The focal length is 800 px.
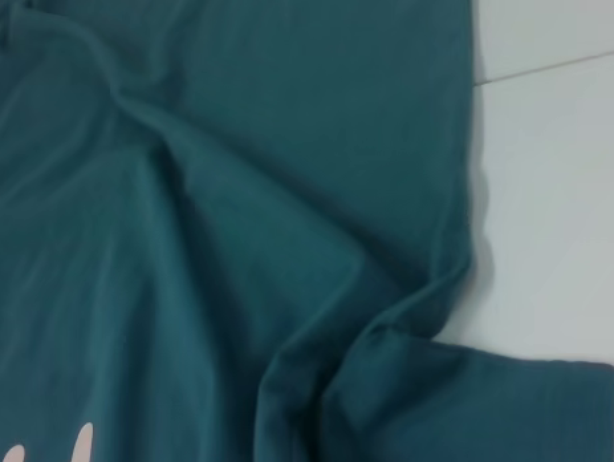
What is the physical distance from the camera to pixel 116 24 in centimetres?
54.1

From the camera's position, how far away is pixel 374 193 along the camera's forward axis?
0.330 m

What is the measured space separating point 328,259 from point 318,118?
0.306ft

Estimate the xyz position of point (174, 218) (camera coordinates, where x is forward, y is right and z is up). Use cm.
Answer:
(37.2, -6.2, 0.6)

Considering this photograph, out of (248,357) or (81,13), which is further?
(81,13)

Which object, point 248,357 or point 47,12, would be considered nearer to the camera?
point 248,357

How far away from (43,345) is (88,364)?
0.033 meters

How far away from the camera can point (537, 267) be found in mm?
281

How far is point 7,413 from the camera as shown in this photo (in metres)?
0.336

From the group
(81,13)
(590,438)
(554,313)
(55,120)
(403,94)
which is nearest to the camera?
(590,438)

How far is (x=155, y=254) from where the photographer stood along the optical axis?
14.23 inches

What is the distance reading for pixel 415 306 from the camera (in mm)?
280

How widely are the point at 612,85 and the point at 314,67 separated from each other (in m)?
0.150

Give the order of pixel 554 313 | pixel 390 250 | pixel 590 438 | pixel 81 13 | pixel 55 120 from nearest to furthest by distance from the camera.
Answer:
pixel 590 438 < pixel 554 313 < pixel 390 250 < pixel 55 120 < pixel 81 13

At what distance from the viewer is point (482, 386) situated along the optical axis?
0.257 meters

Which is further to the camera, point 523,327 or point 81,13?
point 81,13

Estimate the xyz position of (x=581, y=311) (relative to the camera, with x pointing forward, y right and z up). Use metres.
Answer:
(0.266, 0.089, -0.026)

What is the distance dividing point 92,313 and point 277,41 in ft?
0.605

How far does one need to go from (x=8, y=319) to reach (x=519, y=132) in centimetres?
24.5

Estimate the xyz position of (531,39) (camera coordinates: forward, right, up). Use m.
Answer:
(0.357, 0.099, 0.085)

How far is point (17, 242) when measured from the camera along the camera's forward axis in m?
0.416

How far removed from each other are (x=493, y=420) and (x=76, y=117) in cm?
32.7

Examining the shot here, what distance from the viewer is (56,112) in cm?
49.4
